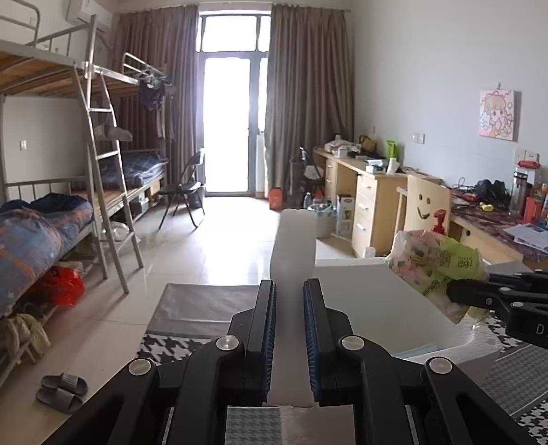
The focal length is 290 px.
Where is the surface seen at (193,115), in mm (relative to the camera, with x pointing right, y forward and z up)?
(-1049, 3414, 1361)

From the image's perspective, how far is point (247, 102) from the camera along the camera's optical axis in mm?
3614

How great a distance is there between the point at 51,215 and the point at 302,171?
8.769 ft

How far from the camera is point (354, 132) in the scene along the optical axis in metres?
3.64

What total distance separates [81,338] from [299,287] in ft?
5.36

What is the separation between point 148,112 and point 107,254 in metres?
2.12

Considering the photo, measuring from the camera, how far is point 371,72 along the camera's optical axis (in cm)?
289.3

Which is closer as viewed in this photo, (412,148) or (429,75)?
(429,75)

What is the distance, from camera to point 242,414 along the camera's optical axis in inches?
10.93

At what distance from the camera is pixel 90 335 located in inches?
49.04

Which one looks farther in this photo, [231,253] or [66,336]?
[231,253]

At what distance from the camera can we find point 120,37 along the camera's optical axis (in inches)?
115.25

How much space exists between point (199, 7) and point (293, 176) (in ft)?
8.81

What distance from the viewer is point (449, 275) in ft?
0.57

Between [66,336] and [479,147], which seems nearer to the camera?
[66,336]

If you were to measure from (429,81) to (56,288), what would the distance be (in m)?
3.00

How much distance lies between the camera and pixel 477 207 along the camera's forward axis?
3.678 feet

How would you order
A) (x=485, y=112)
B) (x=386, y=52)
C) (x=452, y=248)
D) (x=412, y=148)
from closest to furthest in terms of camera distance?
1. (x=452, y=248)
2. (x=485, y=112)
3. (x=412, y=148)
4. (x=386, y=52)

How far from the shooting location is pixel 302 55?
329.4cm

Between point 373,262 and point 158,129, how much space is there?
3323 mm

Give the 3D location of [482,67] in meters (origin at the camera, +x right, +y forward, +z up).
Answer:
(1.297, 1.251, 0.972)

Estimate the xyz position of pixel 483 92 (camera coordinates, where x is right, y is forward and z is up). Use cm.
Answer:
(128.7, 128.3, 80.1)

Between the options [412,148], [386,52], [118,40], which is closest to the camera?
[412,148]
